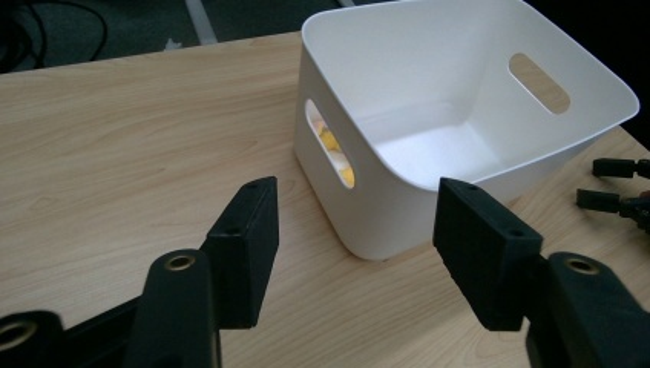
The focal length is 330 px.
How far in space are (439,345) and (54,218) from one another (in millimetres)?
357

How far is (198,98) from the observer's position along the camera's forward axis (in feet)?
1.282

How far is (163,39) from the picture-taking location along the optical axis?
4.488 feet

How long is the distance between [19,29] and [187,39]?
575mm

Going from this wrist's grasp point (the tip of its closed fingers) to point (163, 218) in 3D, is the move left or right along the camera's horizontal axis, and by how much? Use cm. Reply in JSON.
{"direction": "left", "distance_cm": 15.9}

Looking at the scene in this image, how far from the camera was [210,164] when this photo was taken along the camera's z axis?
34.6cm

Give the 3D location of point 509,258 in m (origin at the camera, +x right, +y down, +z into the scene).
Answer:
(0.040, 0.016, 0.071)

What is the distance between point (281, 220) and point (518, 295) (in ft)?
0.875

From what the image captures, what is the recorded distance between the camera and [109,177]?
12.57 inches

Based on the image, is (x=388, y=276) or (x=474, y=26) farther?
(x=474, y=26)

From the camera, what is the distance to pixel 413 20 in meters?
0.317

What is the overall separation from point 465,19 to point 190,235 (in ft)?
1.158

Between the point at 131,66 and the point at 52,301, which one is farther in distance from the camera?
the point at 131,66

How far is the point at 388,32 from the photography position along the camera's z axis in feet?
1.032

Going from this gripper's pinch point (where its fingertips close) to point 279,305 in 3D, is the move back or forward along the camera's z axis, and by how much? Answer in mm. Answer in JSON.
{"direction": "forward", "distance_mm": 172}

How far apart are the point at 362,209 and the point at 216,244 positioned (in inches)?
7.14

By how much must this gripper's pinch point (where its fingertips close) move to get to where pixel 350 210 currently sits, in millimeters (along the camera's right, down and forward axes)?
(11, 15, 155)

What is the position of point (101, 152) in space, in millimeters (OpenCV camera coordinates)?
(-223, -31, 332)

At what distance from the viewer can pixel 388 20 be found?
11.93 inches

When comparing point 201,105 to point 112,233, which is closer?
point 112,233

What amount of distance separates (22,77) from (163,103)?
0.152m

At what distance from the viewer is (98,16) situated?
1371 mm

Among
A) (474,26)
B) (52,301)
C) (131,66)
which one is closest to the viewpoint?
(52,301)

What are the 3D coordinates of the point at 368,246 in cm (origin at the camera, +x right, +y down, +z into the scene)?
(3.9, 5.4, 28.5)

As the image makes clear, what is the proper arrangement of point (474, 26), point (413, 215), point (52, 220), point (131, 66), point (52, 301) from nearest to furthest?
1. point (413, 215)
2. point (52, 301)
3. point (52, 220)
4. point (474, 26)
5. point (131, 66)

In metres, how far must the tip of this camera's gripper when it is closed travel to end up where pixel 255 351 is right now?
0.208

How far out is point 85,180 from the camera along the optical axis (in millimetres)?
313
